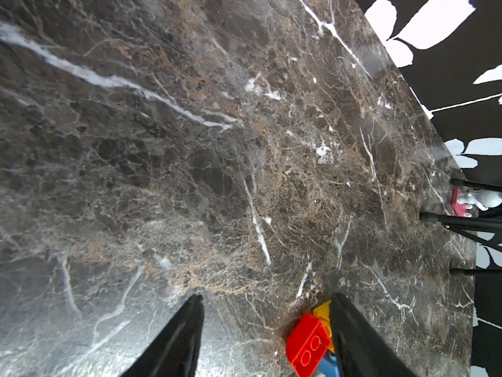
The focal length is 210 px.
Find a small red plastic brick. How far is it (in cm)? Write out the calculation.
Position in the image: (307, 343)
Edges: (290, 336), (323, 355)
Size in the image = sqrt((323 - 290)^2 + (355 - 336)^2) = 38 px
Real size: about 4.0 cm
Distance from the camera = focal length * real size / size in the image = 210 * 4.0 / 38 = 22.1 cm
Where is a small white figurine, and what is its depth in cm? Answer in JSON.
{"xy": [485, 199], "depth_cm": 47.1}
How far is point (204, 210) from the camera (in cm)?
17.9
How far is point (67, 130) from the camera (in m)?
0.13
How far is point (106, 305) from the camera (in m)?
0.14
